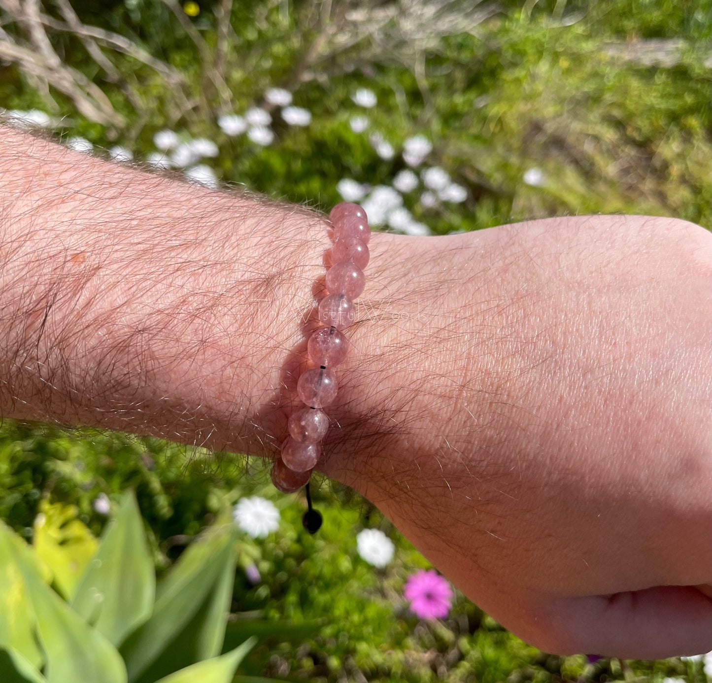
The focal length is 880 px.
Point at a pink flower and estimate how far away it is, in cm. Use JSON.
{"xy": [428, 595], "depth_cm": 85.9}
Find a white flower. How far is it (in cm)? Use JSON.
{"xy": [256, 516], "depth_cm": 84.4}
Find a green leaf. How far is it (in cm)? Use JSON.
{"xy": [119, 577], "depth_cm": 67.1}
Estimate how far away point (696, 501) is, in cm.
56.8
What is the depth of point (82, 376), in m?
0.606
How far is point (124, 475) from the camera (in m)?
0.886
